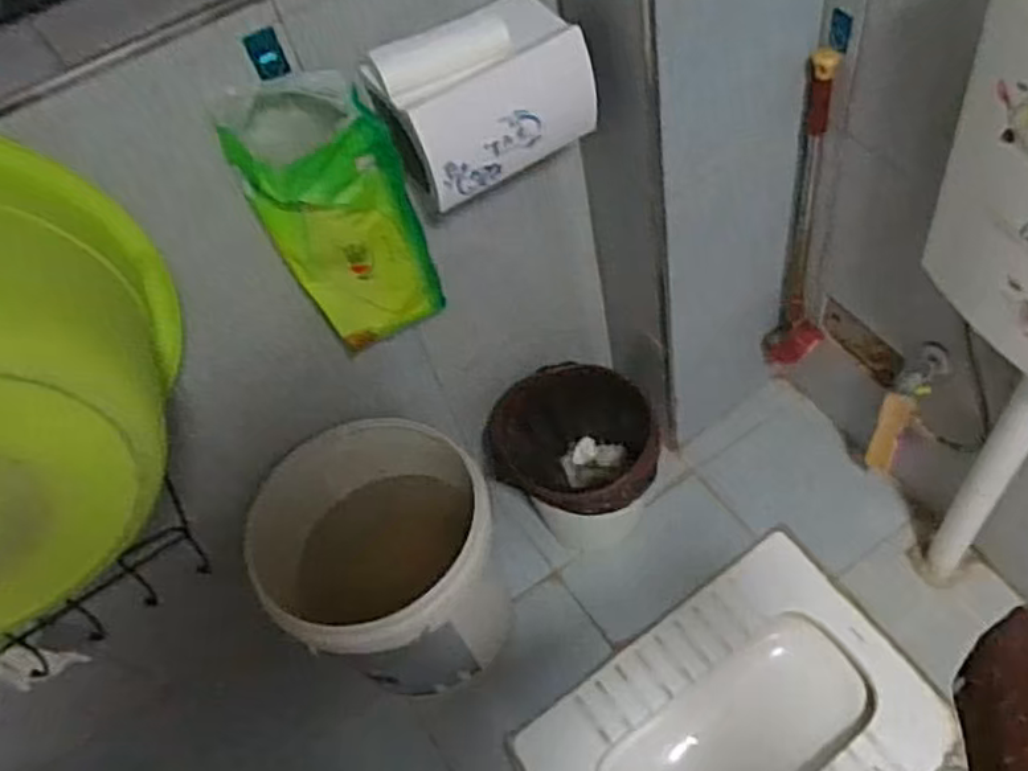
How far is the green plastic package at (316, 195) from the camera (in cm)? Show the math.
Endpoints: (270, 80), (397, 334)
Actual size: about 31.2 cm
Apparent size = sqrt((397 - 270)^2 + (334 - 80)^2) = 284 px
Focal length: about 880 px
Distance = focal length * actual size / apparent size = 880 * 31.2 / 284 = 96.7 cm
